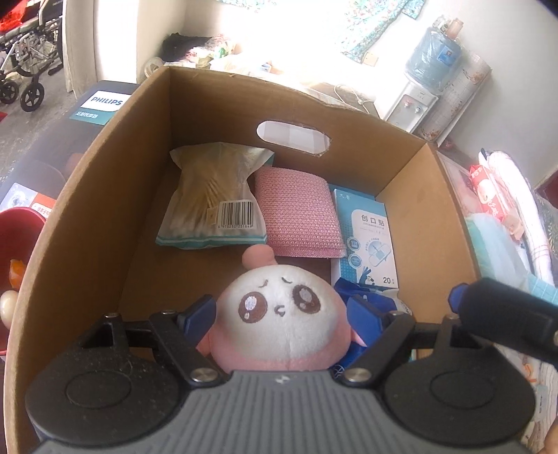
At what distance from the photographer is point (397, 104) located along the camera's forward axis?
4.459 ft

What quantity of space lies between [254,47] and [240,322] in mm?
1707

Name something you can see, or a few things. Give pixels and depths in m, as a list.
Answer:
- plush toy (279,314): 0.143 m
- cardboard box (104,182): 0.135 m
- cotton swab bag (212,199): 0.216 m

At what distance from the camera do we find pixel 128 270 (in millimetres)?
197

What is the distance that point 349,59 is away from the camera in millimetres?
1352

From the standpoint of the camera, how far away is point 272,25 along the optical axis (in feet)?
3.949

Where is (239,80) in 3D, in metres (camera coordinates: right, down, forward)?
(-0.037, -0.143, 0.203)

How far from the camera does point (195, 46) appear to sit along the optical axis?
114.8 centimetres

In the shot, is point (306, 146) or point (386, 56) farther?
point (386, 56)

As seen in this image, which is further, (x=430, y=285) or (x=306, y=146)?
(x=306, y=146)

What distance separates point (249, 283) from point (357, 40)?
170.8 centimetres

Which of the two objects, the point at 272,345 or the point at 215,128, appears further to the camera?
the point at 215,128

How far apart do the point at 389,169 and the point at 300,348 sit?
0.234m

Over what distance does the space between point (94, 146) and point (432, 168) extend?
290 millimetres

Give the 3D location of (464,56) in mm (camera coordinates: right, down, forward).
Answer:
(1165, -1157, 1032)

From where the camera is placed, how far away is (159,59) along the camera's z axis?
1.068m

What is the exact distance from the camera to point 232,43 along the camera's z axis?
4.085 ft

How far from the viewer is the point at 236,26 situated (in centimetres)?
121.4
